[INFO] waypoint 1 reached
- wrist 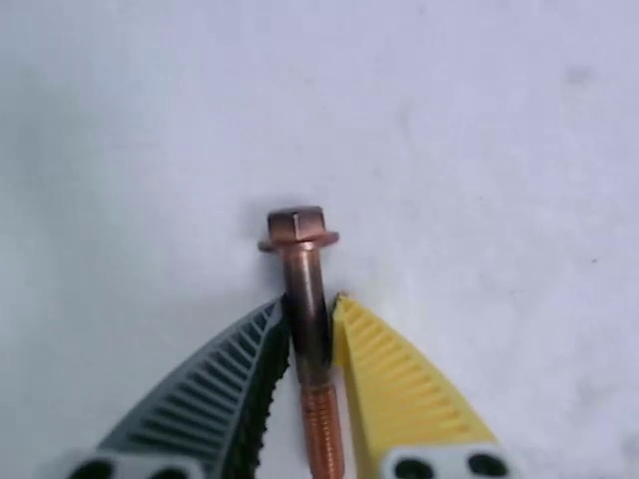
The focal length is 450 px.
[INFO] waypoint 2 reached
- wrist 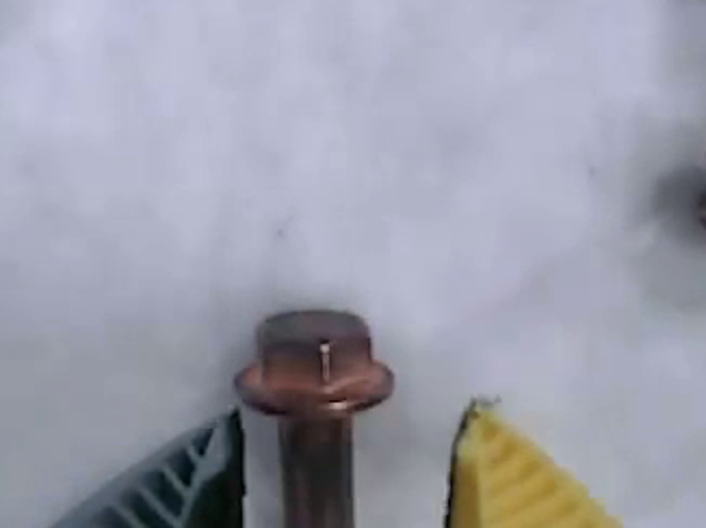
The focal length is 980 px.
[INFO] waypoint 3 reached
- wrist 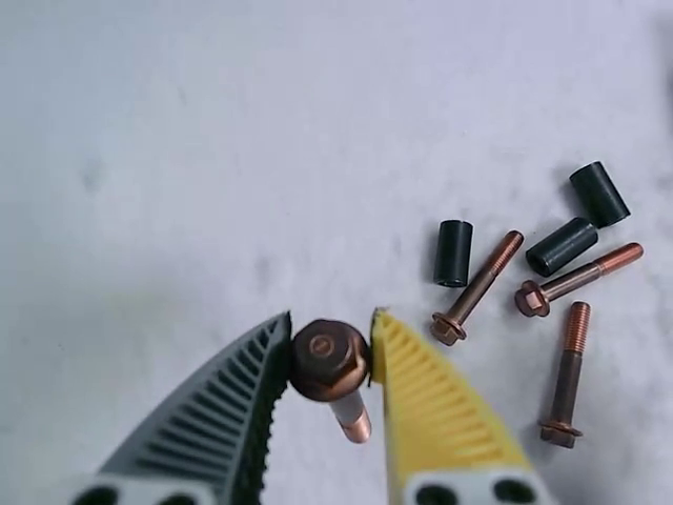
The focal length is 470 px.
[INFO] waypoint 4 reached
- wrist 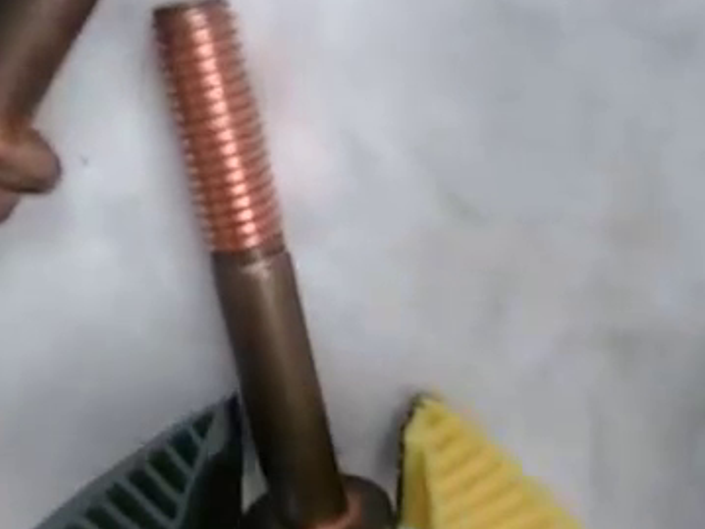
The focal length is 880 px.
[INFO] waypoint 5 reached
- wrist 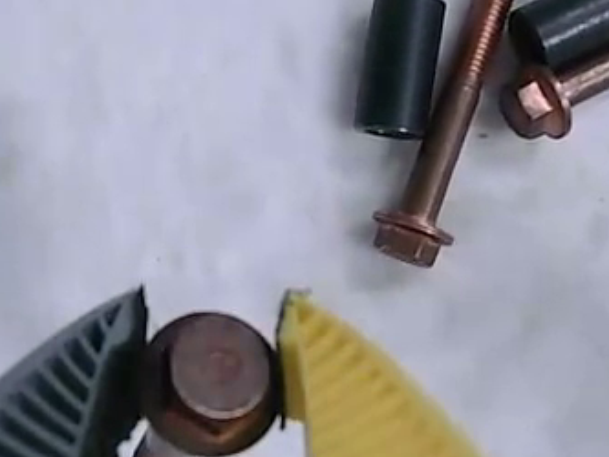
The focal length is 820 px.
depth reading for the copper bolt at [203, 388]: 0.11 m.
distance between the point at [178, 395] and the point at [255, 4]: 0.13 m.
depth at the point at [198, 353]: 0.12 m.
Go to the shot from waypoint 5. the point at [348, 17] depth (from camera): 0.21 m.
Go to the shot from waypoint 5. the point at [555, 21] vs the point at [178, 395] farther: The point at [555, 21].
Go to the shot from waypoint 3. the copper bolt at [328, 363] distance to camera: 0.11 m.
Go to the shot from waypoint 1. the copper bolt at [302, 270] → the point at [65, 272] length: 0.07 m.
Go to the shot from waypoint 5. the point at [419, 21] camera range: 0.20 m.
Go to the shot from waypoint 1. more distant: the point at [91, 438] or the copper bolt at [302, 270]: The point at [91, 438].
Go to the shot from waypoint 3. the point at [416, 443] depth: 0.08 m.
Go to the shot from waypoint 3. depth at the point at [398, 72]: 0.29 m.
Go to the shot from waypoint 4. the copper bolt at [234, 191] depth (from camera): 0.10 m.
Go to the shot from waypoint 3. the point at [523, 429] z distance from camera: 0.24 m.
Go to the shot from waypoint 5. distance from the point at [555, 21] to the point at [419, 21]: 0.03 m.
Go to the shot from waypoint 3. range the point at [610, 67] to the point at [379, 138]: 0.15 m.
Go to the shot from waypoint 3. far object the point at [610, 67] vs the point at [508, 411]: The point at [610, 67].
